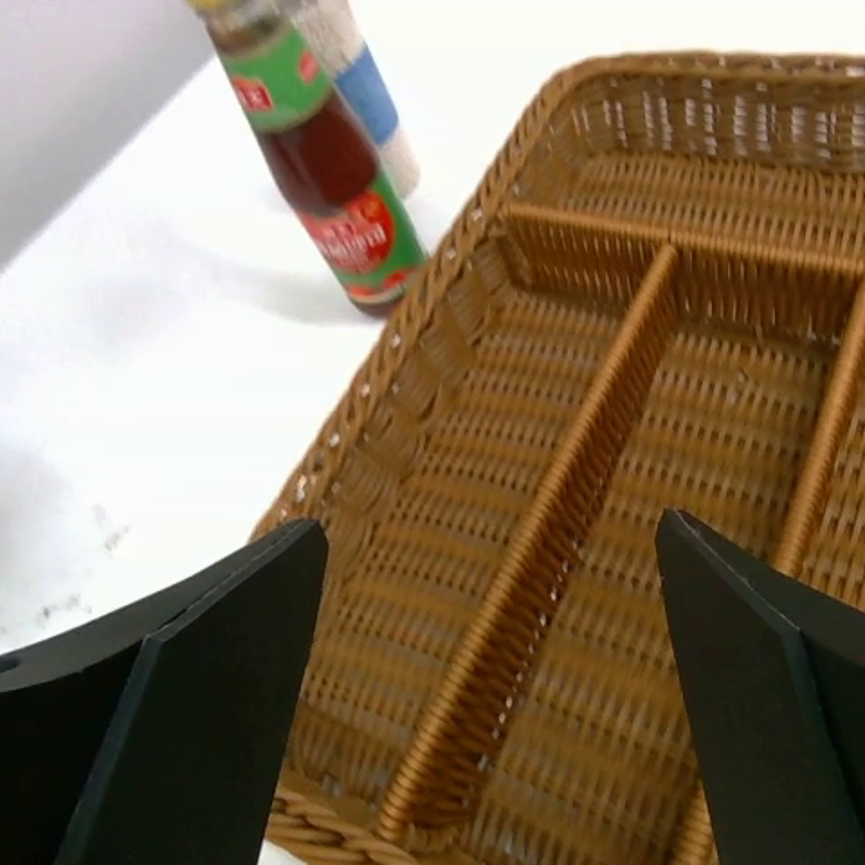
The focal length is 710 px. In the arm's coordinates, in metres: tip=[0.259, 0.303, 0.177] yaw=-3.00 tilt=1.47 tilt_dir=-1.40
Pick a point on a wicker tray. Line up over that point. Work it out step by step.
Wicker tray: at (764, 296)
Spot straight below the gripper: (602, 700)
Gap right in the picture ≈ 0.090 m
Gap up in the picture ≈ 0.157 m
Picture right, in the arm's axes = (cos(yaw), sin(yaw)) = (cos(-3.00), sin(-3.00)) = (-0.990, -0.141)
Picture up, in the arm's axes = (-sin(yaw), cos(yaw)) = (0.141, -0.990)
Move = gap right · picture right + gap up · picture up = 0.090 · (-0.990, -0.141) + 0.157 · (0.141, -0.990) = (-0.067, -0.168) m
Goal = tip + move = (0.259, 0.303) + (-0.067, -0.168) = (0.192, 0.135) m
Distance to move = √((-0.067)² + (-0.168)²) = 0.181 m
Lined up already (within 0.02 m)? 0.181 ≥ 0.02, so no
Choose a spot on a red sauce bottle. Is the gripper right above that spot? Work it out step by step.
Red sauce bottle: at (319, 154)
Spot straight below the gripper: (602, 700)
Gap right in the picture ≈ -0.095 m
Gap up in the picture ≈ 0.223 m
Picture right, in the arm's axes = (cos(yaw), sin(yaw)) = (cos(-3.00), sin(-3.00)) = (-0.990, -0.141)
Picture up, in the arm's axes = (-sin(yaw), cos(yaw)) = (0.141, -0.990)
Move = gap right · picture right + gap up · picture up = -0.095 · (-0.990, -0.141) + 0.223 · (0.141, -0.990) = (0.125, -0.207) m
Goal = tip + move = (0.259, 0.303) + (0.125, -0.207) = (0.384, 0.096) m
Distance to move = √(0.125² + (-0.207)²) = 0.242 m
Lined up (within 0.02 m)? 0.242 ≥ 0.02, so no
